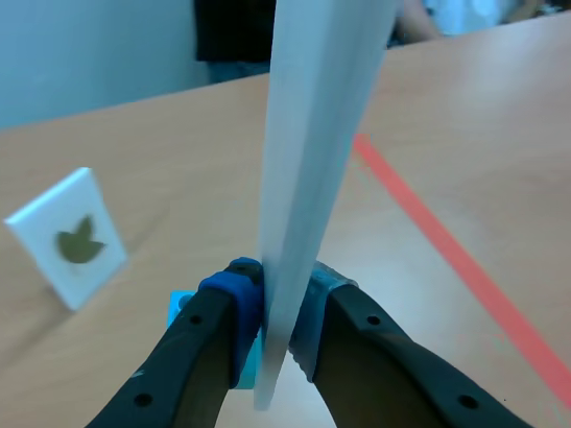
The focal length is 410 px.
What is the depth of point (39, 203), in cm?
23.8
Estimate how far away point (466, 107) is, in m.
0.44
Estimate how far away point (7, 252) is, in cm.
36.0
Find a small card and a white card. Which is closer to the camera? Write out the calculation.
Small card: pixel (70, 238), depth ≈ 27.1 cm
White card: pixel (314, 126), depth ≈ 5.9 cm
Compare the depths: 5.9 < 27.1
Closer to the camera: white card
